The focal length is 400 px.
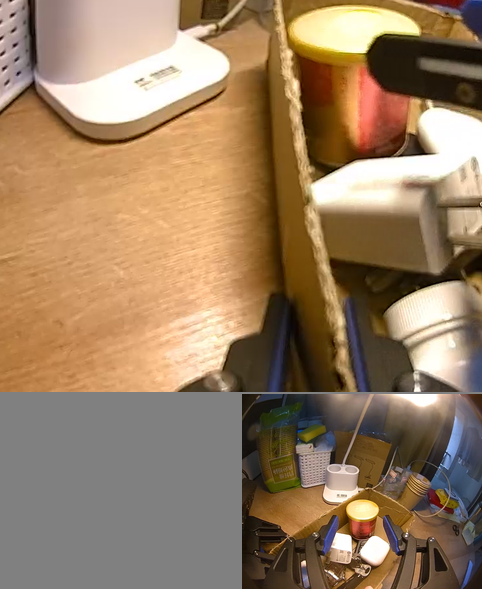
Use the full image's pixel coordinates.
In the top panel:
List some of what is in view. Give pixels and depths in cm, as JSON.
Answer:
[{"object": "box", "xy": [309, 205], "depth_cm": 9.7}]

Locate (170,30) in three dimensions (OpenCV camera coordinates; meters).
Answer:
(-0.047, -0.102, 0.232)

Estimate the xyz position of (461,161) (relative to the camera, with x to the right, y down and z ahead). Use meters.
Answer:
(0.073, -0.012, 0.119)

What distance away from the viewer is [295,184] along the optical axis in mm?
112

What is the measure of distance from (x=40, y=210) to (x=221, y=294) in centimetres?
8.8

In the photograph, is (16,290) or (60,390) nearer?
(60,390)

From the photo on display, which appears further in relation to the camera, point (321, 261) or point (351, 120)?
point (351, 120)

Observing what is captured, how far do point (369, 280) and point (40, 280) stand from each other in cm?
12.8

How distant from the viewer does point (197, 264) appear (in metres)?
0.15

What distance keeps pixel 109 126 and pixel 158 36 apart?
0.07 meters

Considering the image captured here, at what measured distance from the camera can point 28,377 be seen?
0.11 m

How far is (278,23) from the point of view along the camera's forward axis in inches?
6.20

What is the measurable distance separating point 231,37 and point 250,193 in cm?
15.6

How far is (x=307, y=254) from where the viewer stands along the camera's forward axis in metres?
0.10

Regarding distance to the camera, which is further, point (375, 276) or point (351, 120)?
point (351, 120)

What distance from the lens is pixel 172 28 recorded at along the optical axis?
0.23m

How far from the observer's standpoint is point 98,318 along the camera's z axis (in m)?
0.13

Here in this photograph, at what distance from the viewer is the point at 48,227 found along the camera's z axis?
0.507ft
